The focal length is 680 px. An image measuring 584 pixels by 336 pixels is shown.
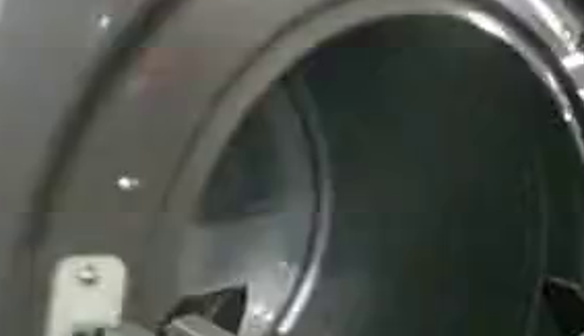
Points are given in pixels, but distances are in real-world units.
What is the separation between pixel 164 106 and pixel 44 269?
0.096 m

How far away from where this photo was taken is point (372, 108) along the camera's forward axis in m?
0.467

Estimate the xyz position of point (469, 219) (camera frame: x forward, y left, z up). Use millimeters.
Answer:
(528, -141, -41)

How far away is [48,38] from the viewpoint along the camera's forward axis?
1.061 feet

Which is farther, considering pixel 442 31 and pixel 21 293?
pixel 442 31

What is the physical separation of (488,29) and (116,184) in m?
0.288

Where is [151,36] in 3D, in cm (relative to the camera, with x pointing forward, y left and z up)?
(34.7, 6.9, 6.6)

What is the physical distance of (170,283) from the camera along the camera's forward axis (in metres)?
0.372

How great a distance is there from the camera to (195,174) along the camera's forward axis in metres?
0.371

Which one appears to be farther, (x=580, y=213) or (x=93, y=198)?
(x=580, y=213)

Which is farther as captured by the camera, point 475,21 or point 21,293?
point 475,21

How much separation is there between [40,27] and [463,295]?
37.1 cm

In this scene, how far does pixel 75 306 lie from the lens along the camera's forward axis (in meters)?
0.345

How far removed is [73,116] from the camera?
1.092 feet

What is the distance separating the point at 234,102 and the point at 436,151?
186 mm

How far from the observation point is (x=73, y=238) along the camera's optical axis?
34.2 cm

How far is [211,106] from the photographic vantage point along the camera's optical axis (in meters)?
0.370

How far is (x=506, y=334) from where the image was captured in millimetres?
561

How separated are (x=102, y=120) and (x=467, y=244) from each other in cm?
31.0

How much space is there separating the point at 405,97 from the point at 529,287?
21.3 cm

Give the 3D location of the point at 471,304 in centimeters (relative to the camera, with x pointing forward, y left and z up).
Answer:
(54.3, -14.6, -11.0)
